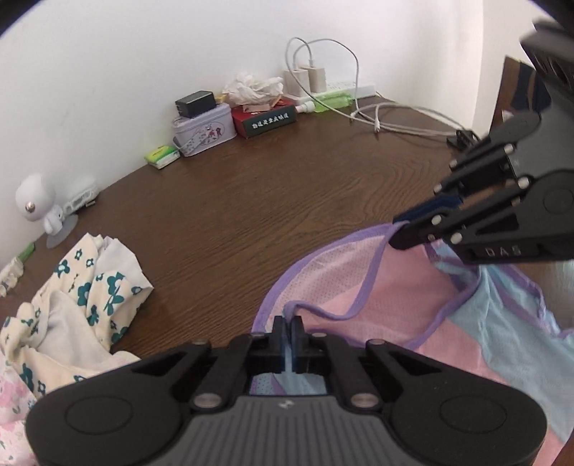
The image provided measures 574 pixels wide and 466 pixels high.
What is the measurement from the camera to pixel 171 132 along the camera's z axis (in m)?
0.43

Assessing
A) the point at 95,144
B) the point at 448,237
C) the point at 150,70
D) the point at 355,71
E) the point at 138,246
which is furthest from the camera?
the point at 355,71

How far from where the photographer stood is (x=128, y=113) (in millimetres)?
366

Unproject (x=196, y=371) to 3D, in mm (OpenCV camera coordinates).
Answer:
(-29, 36, 77)

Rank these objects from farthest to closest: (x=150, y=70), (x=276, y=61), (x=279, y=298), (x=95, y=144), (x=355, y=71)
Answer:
(x=355, y=71)
(x=276, y=61)
(x=95, y=144)
(x=150, y=70)
(x=279, y=298)

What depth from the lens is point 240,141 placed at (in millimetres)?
422

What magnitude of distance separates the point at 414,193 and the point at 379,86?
49.7 centimetres

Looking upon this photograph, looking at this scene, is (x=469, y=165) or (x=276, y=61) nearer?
(x=469, y=165)

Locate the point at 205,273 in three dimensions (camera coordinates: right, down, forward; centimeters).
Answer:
(-7.9, 1.3, 24.9)

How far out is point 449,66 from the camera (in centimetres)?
61.0

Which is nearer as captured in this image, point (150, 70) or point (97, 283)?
point (97, 283)

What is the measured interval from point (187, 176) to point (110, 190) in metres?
0.18

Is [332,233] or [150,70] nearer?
[332,233]

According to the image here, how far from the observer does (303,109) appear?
44.7cm

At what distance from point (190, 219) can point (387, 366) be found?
0.29 meters

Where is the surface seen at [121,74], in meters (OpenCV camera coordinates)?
(-0.286, -0.321, 0.307)

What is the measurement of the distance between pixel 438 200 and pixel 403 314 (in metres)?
0.09

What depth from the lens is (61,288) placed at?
226 mm

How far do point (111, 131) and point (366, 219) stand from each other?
18.09 inches

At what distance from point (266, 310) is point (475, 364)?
16.8cm

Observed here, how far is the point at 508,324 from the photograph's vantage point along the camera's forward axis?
0.16 metres

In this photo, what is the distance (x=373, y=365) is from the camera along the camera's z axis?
0.08 metres

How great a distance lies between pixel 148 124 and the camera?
0.40m
